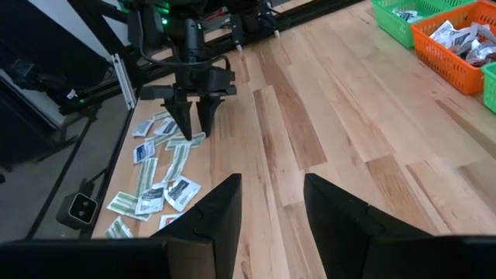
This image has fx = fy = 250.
Would telling the robot to swing its gripper rightward in the camera frame send it away from it or toward it, with respect to the green-and-white strip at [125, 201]?

away from it

To tow the green-and-white strip toward the nearer side edge of the picture, do you pull it left?

yes

